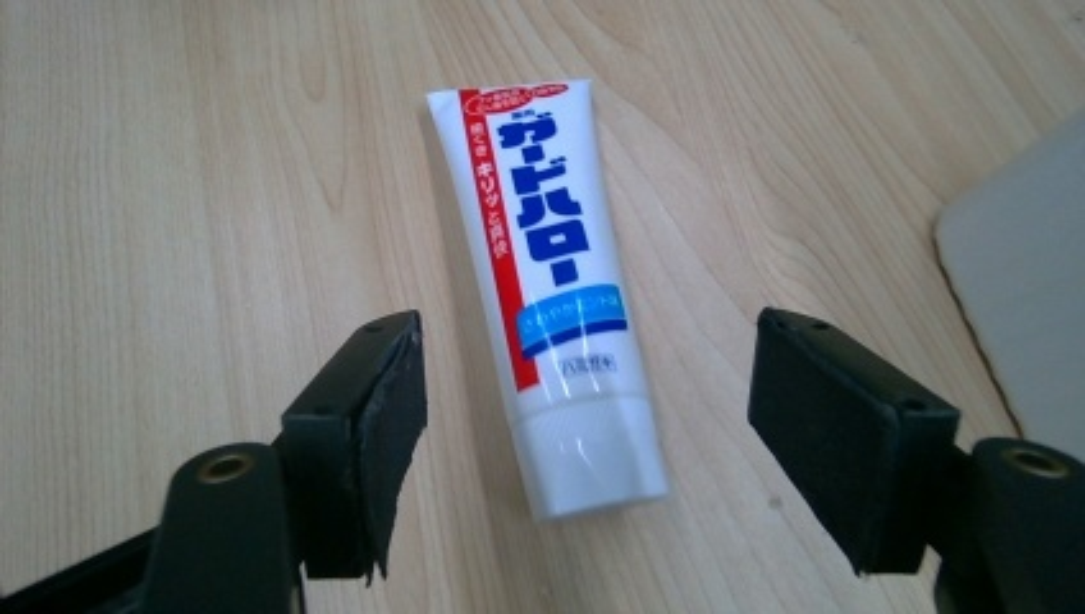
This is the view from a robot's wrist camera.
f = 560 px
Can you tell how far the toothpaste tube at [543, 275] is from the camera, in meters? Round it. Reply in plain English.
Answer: The range from the camera to the toothpaste tube at [543, 275] is 0.15 meters.
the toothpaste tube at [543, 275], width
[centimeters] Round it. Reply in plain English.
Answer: The toothpaste tube at [543, 275] is roughly 4 centimeters across.
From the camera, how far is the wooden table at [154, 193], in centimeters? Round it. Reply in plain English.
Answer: Along the camera's viewing axis, the wooden table at [154, 193] is 19 centimeters out.
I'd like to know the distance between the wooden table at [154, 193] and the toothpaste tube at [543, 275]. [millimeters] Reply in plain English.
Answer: A straight line from the wooden table at [154, 193] to the toothpaste tube at [543, 275] would be 141 millimeters long.
